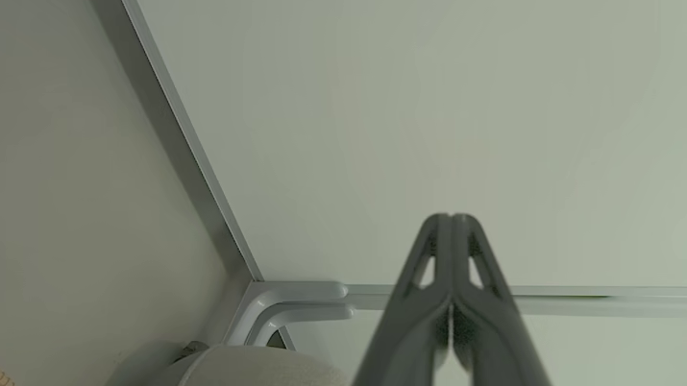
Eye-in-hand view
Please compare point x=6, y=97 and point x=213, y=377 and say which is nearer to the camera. Point x=6, y=97
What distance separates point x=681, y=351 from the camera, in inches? 29.7 inches
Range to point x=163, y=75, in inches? 26.9 inches
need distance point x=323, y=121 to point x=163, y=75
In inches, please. 8.6 inches
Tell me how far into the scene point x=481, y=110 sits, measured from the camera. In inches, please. 23.3 inches
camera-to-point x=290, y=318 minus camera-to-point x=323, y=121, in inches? 10.2 inches
